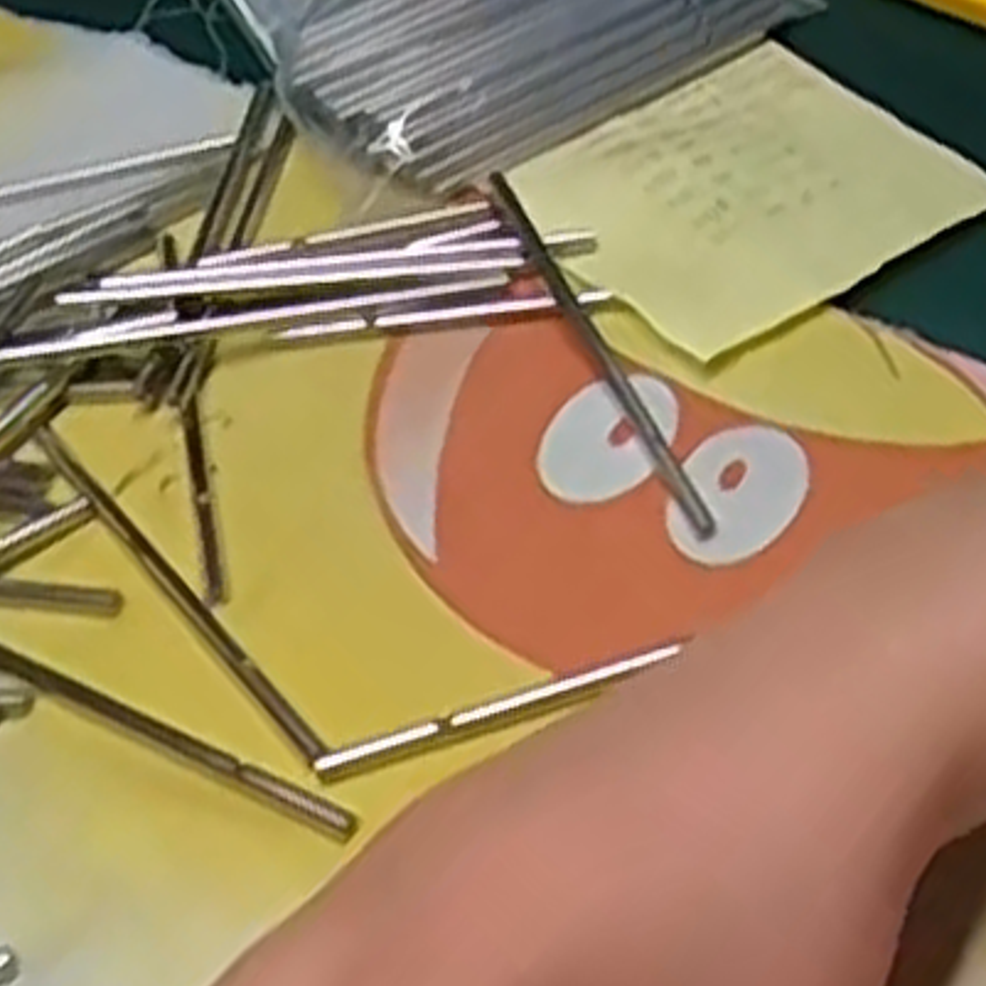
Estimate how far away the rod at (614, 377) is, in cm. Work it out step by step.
Endpoints: (489, 176), (711, 537)
True size ≈ 9.9 cm
Size in the image = √((711 − 489)² + (537 − 176)²) = 424 px
Focal length ≈ 1710 px
Distance = focal length × true size / size in the image = 1710 × 9.9 / 424 = 39.9 cm
